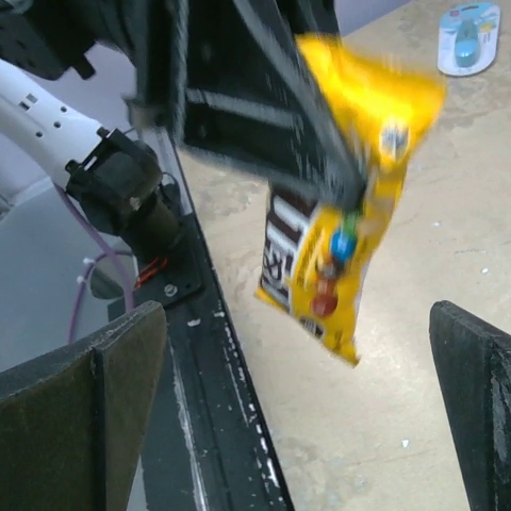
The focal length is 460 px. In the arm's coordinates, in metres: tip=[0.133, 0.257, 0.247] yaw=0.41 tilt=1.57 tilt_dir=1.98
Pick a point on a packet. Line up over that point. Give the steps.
Packet: at (385, 100)
Spot straight below the gripper: (417, 484)
Offset right in the image ≈ 0.041 m (as if seen from straight overhead; perspective puts the point's pixel left of the landing spot)
Offset up in the image ≈ 0.050 m
Image right, in the arm's axes = (cos(yaw), sin(yaw)) = (cos(0.41), sin(0.41)) = (0.917, 0.399)
Image up, in the arm's axes = (-sin(yaw), cos(yaw)) = (-0.399, 0.917)
Move = offset right × image right + offset up × image up = 0.041 × (0.917, 0.399) + 0.050 × (-0.399, 0.917) = (0.018, 0.062) m
Goal = tip + move = (0.133, 0.257) + (0.018, 0.062) = (0.151, 0.319) m
Distance to move = √(0.018² + 0.062²) = 0.065 m
Lined up to begin with (within 0.02 m)? 0.065 ≥ 0.02, so no
